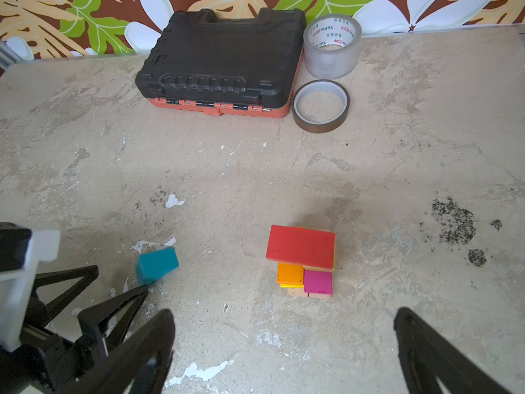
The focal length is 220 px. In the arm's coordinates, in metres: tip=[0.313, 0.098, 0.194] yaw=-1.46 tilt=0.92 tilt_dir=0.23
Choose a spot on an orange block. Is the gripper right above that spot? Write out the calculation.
Orange block: pixel (288, 273)
Spot straight below the gripper: (304, 313)
Gap right in the image ~ -0.012 m
Gap up in the image ~ 0.038 m
Image right, in the arm's axes = (cos(yaw), sin(yaw)) = (cos(-1.46), sin(-1.46)) = (0.111, -0.994)
Image up, in the arm's axes = (-sin(yaw), cos(yaw)) = (0.994, 0.111)
Move = gap right * image right + gap up * image up = -0.012 * (0.111, -0.994) + 0.038 * (0.994, 0.111) = (0.036, 0.016) m
Goal = tip + move = (0.313, 0.098) + (0.036, 0.016) = (0.349, 0.114) m
Distance to move = sqrt(0.036**2 + 0.016**2) = 0.039 m
Lined up (within 0.02 m)? 0.039 >= 0.02, so no
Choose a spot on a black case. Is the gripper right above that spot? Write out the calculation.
Black case: pixel (214, 60)
Spot straight below the gripper: (304, 313)
Gap right in the image ~ -0.125 m
Gap up in the image ~ 0.346 m
Image right, in the arm's axes = (cos(yaw), sin(yaw)) = (cos(-1.46), sin(-1.46)) = (0.111, -0.994)
Image up, in the arm's axes = (-sin(yaw), cos(yaw)) = (0.994, 0.111)
Move = gap right * image right + gap up * image up = -0.125 * (0.111, -0.994) + 0.346 * (0.994, 0.111) = (0.330, 0.163) m
Goal = tip + move = (0.313, 0.098) + (0.330, 0.163) = (0.643, 0.261) m
Distance to move = sqrt(0.330**2 + 0.163**2) = 0.368 m
Lined up (within 0.02 m)? 0.368 >= 0.02, so no
